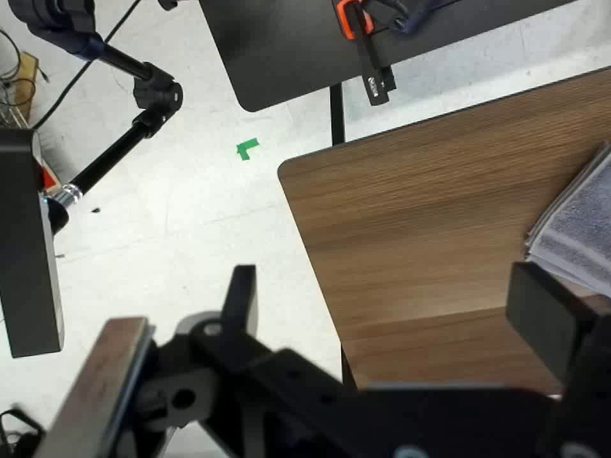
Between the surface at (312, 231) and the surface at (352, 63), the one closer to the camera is the surface at (352, 63).
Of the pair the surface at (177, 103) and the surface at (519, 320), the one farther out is the surface at (177, 103).
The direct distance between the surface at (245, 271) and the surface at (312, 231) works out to 0.553 m.
